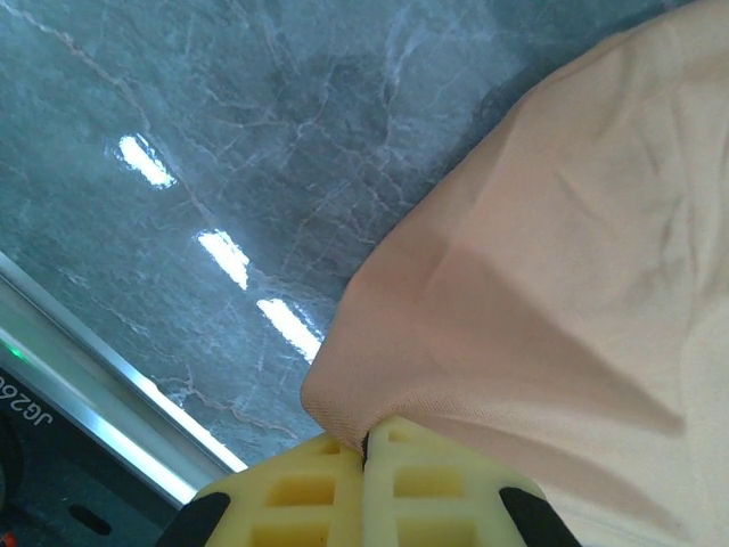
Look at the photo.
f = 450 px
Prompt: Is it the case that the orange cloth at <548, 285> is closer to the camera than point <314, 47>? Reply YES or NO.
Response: NO

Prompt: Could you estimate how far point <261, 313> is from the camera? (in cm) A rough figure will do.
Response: I'd estimate 13 cm.

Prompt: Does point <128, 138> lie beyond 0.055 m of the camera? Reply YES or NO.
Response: YES

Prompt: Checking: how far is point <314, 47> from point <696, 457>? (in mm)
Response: Estimated: 181 mm.

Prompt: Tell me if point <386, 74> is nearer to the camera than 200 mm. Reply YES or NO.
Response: YES

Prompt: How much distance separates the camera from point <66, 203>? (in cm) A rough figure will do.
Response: Roughly 12 cm from the viewpoint.

